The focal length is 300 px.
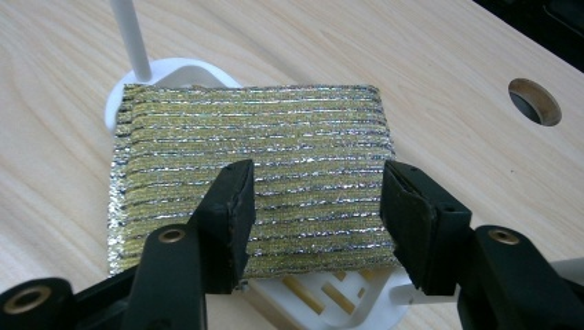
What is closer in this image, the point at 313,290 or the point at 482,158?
the point at 313,290

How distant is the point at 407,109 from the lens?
213 mm

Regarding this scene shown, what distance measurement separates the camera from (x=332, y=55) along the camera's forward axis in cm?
21.9

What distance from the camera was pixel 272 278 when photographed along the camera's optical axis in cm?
12.9

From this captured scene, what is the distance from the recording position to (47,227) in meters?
0.132

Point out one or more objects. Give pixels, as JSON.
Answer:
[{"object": "white wire rack", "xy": [168, 70]}]

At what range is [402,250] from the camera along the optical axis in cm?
8.5

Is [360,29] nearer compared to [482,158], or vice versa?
[482,158]

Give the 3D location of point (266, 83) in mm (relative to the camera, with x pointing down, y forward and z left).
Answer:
(-54, 194, 16)

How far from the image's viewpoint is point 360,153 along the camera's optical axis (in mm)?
134

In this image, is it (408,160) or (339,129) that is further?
(408,160)

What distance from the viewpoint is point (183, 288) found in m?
0.051

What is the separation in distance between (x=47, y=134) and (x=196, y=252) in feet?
0.460

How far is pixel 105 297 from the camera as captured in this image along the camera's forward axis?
0.060 metres

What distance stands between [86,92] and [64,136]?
0.029 m

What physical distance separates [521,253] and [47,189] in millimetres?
179

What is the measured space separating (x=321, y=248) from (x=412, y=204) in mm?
50

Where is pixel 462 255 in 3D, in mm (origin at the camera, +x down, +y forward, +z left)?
(21, 71, -41)
